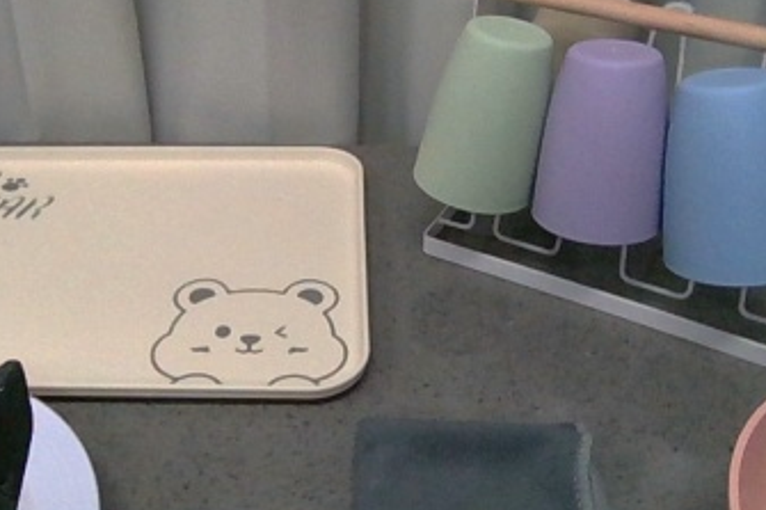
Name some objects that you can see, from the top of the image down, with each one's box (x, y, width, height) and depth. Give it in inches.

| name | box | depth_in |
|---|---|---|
| green cup | [414, 16, 139, 199] | 22.2 |
| purple cup | [530, 39, 138, 208] | 20.8 |

